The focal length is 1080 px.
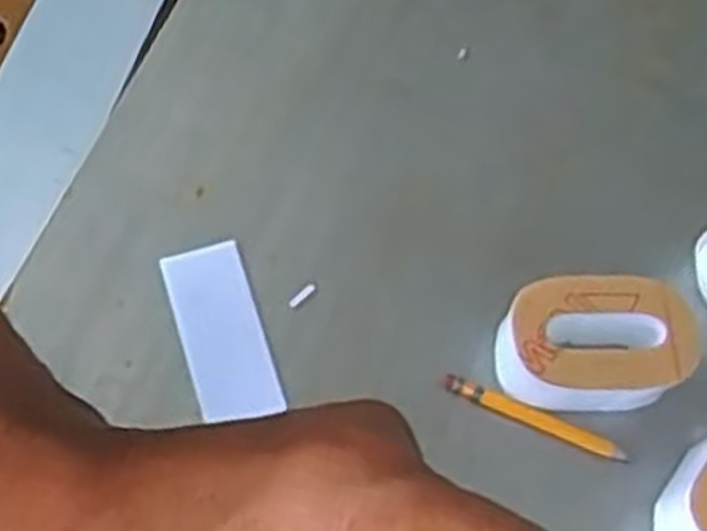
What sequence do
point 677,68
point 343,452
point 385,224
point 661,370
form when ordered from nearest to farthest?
point 343,452 → point 661,370 → point 385,224 → point 677,68

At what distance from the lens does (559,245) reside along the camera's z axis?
1.814 ft

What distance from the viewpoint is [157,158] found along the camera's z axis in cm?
55.2

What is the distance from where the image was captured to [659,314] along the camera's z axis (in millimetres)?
504

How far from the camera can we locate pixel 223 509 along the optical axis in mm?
207

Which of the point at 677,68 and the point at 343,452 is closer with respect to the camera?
the point at 343,452

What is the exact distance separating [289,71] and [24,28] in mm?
991

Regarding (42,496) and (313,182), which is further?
(313,182)

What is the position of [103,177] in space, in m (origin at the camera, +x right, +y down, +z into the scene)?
(-0.127, -0.045, 0.541)

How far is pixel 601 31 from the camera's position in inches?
24.27

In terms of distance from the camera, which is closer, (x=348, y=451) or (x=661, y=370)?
(x=348, y=451)

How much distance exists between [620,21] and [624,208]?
0.12 metres

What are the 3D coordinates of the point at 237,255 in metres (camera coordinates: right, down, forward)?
(-0.058, -0.005, 0.536)

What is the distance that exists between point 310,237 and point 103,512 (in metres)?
0.34

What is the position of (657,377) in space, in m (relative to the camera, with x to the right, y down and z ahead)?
(0.136, 0.049, 0.494)

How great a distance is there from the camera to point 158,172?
548mm

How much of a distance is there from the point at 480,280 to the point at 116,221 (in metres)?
0.18

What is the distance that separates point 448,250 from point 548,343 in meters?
0.07

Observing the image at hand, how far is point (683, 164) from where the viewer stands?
0.59 m

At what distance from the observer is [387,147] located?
570mm

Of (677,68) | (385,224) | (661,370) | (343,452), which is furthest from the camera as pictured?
(677,68)

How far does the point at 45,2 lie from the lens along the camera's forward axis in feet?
4.75

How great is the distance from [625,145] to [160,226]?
252mm
